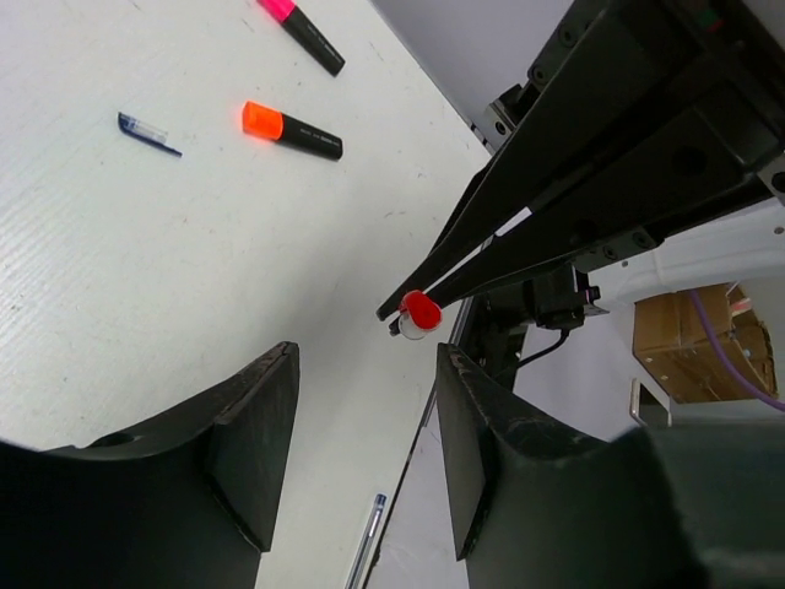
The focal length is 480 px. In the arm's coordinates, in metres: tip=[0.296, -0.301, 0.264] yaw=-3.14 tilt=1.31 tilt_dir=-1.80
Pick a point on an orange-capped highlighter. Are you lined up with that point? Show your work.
Orange-capped highlighter: at (263, 122)
Spot straight below the gripper: (366, 353)
Error right in the image ~ 0.057 m (as if seen from straight overhead; perspective puts the point's pixel left of the landing spot)
Error up in the image ~ 0.259 m
Image right, in the arm's axes = (cos(yaw), sin(yaw)) = (cos(-3.14), sin(-3.14)) = (-1.000, -0.002)
Image up, in the arm's axes = (-sin(yaw), cos(yaw)) = (0.002, -1.000)
Move = error right * image right + error up * image up = 0.057 * (-1.000, -0.002) + 0.259 * (0.002, -1.000) = (-0.056, -0.259) m
Target = tip + move = (0.296, -0.301) + (-0.056, -0.259) = (0.240, -0.560) m
Distance to move = sqrt((-0.056)**2 + (-0.259)**2) = 0.265 m
Lined up (within 0.02 m)? 0.265 >= 0.02, so no
